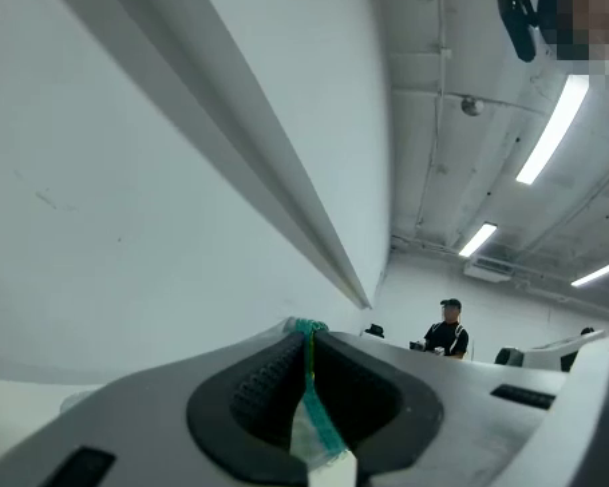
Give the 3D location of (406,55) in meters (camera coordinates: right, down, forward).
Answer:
(0.825, -1.524, 1.155)

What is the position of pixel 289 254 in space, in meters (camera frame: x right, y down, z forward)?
(-0.074, 0.058, 1.011)

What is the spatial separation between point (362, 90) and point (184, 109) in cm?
93.3

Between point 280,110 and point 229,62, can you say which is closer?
point 229,62

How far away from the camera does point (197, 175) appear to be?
487 mm

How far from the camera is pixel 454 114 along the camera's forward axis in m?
1.62

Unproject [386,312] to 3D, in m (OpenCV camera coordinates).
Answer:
(1.835, 1.574, 4.279)

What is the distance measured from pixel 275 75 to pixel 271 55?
5.1cm

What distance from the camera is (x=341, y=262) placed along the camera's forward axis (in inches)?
62.70

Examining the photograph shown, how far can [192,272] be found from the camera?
1.798 ft

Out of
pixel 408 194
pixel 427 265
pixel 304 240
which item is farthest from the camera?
pixel 427 265

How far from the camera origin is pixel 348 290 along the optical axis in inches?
94.13

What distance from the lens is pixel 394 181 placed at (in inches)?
105.99

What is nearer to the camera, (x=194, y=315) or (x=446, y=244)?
(x=194, y=315)

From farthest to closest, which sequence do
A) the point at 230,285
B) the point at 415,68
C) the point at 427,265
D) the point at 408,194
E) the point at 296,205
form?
the point at 427,265 → the point at 408,194 → the point at 415,68 → the point at 296,205 → the point at 230,285

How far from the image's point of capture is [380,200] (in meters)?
2.00

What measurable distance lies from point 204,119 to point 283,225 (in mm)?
537

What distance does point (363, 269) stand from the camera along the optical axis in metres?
1.99

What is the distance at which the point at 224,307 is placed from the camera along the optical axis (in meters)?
0.69

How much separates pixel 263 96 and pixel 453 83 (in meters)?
2.07

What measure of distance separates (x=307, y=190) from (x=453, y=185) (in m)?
2.84

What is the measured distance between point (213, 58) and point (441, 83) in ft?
6.08

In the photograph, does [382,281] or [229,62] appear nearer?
[229,62]
